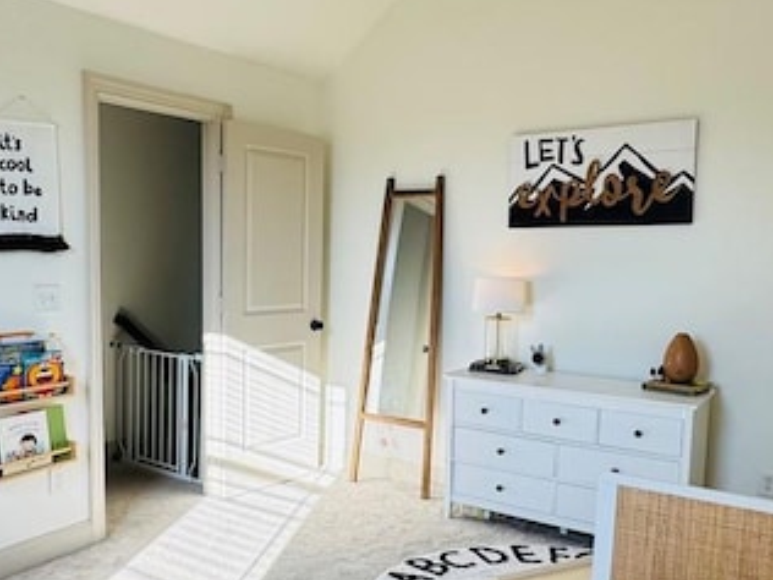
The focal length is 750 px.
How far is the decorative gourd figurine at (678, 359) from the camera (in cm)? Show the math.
Opposite edges: (680, 332), (680, 386)
Real span ≈ 25.3 cm
Span in the image = 386 − 332 = 54 px
Depth = focal length × real span / span in the image = 750 × 25.3 / 54 = 351.4 cm
